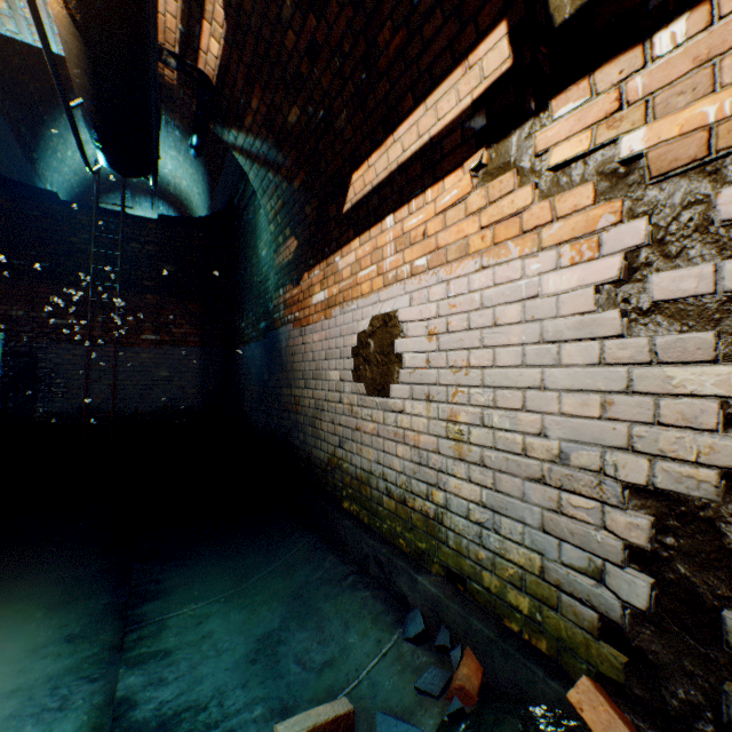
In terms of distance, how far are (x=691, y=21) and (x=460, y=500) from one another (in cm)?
189

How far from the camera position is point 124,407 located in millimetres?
7391

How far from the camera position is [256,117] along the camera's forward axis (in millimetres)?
3402

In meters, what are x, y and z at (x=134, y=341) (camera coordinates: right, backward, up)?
(-4.74, -7.49, 0.50)

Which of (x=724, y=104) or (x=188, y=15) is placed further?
(x=188, y=15)

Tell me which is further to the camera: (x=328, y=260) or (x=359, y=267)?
(x=328, y=260)

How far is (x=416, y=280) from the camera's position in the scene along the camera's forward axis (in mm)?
2168

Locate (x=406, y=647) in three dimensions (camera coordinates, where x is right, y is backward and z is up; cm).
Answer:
(20, -177, -137)

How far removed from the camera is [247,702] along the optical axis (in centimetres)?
177

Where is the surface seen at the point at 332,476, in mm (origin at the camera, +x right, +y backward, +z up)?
(-292, -3166, -955)

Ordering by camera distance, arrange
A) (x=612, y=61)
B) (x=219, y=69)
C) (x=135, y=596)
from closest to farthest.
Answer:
(x=612, y=61)
(x=135, y=596)
(x=219, y=69)

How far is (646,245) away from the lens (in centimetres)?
113

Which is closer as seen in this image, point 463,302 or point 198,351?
point 463,302

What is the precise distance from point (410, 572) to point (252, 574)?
4.71 feet

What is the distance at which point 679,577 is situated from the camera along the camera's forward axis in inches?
41.6

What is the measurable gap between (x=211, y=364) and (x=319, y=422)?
18.2ft

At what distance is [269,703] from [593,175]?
2.65 m

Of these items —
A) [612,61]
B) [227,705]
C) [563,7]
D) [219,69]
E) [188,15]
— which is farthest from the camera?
[219,69]

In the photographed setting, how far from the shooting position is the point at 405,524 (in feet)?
7.30

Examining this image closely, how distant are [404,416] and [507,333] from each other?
2.92 feet

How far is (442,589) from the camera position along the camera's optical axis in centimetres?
182

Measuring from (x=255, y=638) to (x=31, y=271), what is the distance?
7.88m

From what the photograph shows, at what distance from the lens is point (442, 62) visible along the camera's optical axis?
1.83 metres
